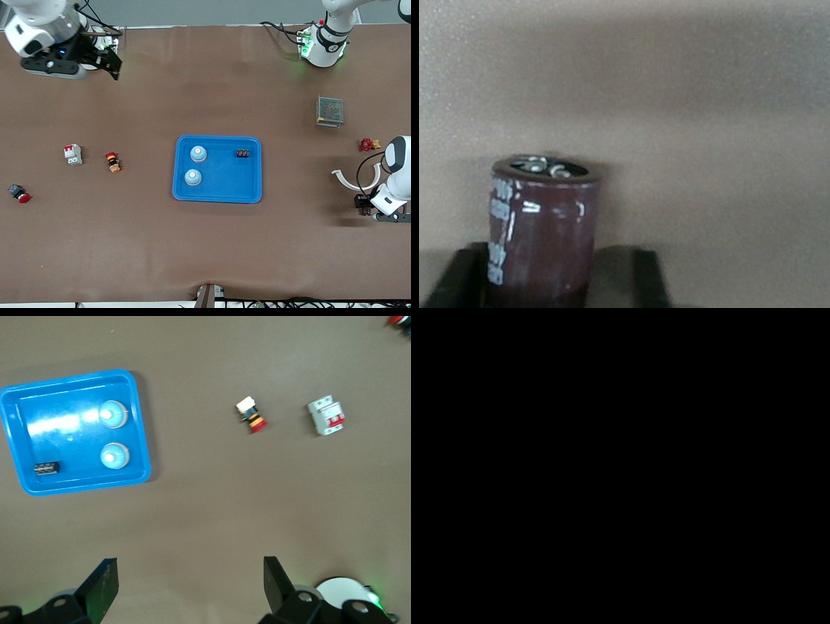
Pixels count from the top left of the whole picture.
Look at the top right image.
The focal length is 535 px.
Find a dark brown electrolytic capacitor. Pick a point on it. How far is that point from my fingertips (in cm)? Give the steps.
Where the fingertips would meet: pixel (554, 296), depth ≈ 16.4 cm
Dark brown electrolytic capacitor: pixel (542, 227), depth ≈ 13.0 cm
Forward = object depth - fingertip depth = 13.0 - 16.4 = -3.4 cm
Right of the fingertips ≈ -0.1 cm
Down from the fingertips ≈ -3.0 cm
Total distance = sqrt(forward^2 + right^2 + down^2) = sqrt((-3.4)^2 + (-0.1)^2 + (-3.0)^2) = 4.5 cm
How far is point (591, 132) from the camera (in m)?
0.157
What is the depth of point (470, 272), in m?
0.149
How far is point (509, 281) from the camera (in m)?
0.132
